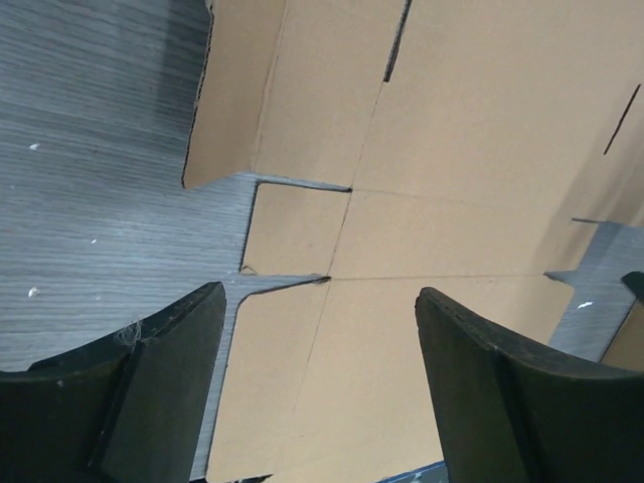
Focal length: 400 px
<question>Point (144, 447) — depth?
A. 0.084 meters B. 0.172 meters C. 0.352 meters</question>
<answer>A</answer>
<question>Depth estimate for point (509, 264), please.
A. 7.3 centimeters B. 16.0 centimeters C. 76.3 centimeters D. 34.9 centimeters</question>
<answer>D</answer>
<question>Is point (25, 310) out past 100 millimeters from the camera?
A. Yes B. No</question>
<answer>A</answer>
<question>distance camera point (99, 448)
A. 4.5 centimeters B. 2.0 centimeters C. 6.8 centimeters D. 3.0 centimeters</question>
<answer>C</answer>
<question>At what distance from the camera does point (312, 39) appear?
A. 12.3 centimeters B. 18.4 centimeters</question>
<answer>B</answer>
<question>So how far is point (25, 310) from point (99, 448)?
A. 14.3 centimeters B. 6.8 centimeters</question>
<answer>A</answer>
